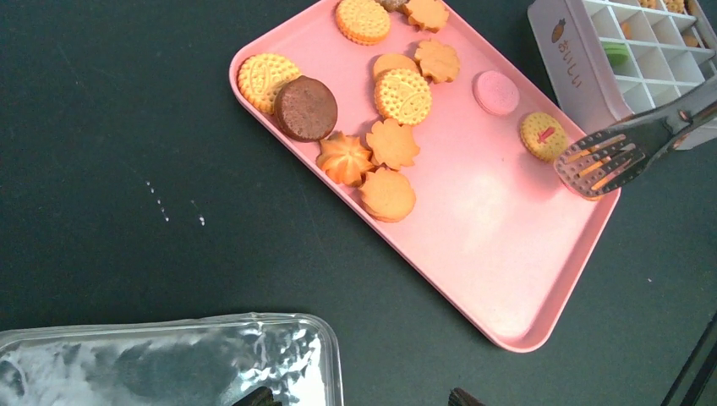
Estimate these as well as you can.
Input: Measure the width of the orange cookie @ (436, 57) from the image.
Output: It measures about 4.0 centimeters.
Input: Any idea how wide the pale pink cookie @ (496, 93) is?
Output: It's about 4.4 centimeters across.
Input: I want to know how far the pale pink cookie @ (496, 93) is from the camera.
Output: Approximately 33.3 centimeters.
